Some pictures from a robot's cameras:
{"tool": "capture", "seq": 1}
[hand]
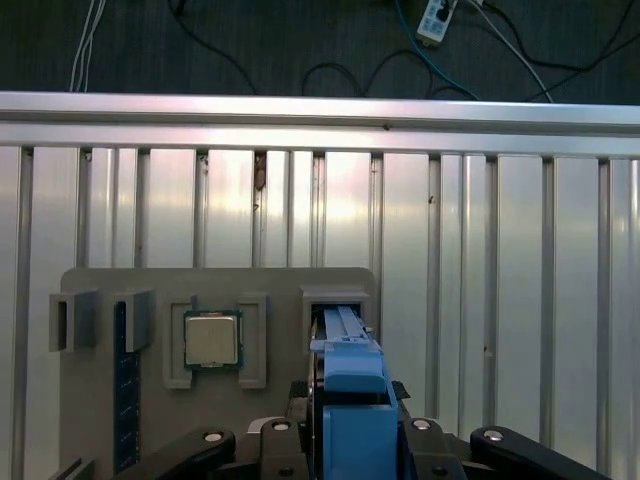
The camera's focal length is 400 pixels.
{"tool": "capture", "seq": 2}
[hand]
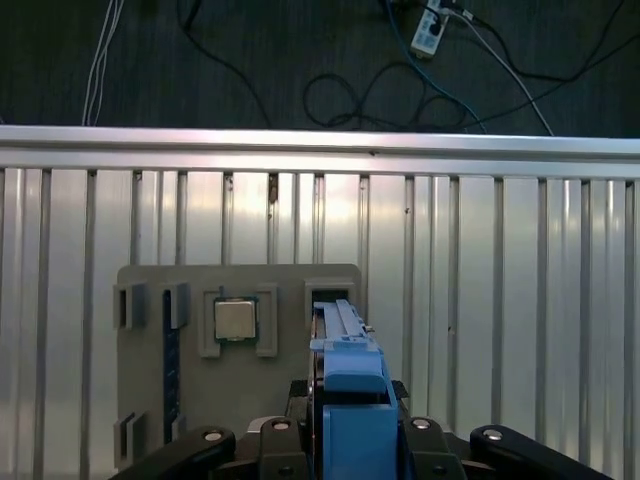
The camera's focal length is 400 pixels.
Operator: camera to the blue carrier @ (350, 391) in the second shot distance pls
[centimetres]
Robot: 12.3 cm
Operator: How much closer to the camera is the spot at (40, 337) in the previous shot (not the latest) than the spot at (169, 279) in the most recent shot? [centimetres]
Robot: 6.9 cm
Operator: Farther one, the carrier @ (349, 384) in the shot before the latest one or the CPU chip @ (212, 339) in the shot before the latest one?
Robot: the CPU chip
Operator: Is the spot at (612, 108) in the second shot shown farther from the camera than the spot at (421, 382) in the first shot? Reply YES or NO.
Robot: YES
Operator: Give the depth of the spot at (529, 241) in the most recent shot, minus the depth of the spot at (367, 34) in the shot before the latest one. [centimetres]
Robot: -78.2 cm
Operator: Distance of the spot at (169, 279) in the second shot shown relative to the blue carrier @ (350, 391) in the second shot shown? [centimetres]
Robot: 25.3 cm
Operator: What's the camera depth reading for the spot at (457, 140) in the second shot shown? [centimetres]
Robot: 35.0 cm
